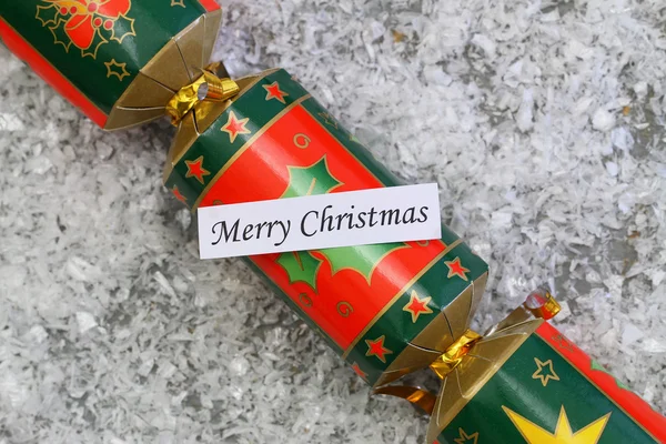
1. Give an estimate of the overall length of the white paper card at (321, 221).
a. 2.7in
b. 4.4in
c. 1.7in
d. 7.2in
a.
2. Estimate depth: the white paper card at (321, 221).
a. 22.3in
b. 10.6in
b.
